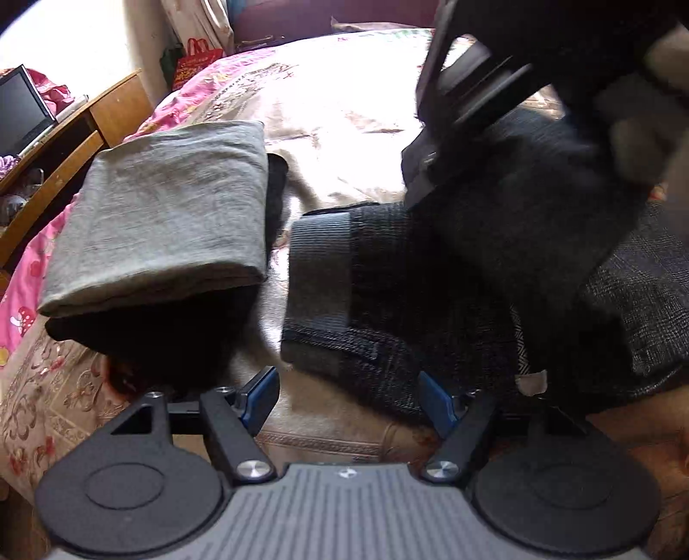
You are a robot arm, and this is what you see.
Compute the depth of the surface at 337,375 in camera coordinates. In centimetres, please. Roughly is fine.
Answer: 17 cm.
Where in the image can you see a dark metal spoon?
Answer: I don't see a dark metal spoon.
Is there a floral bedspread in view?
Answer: Yes.
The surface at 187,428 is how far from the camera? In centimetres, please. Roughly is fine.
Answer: 9 cm.
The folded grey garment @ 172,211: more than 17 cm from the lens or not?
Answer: Yes.
